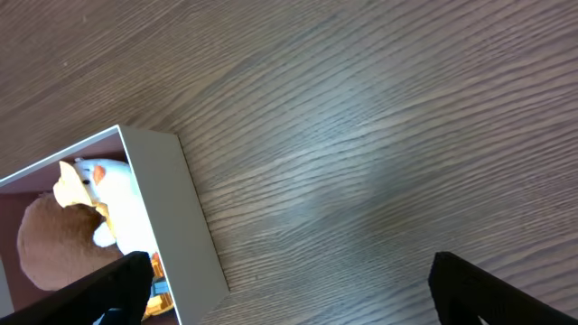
**Looking at the image, does the white duck plush near <109, 181> sit to the right of the end effector?**
Nope.

**How much distance separates the camera from the brown plush near <60, 255>?**
28.7 cm.

**Tell me whether the jaws would still fall short of the white duck plush near <109, 181> once pushed 9.5 cm along their axis.**
Yep.

**Should you shift left or right to be lined up with the brown plush near <60, 255>?**
Left.

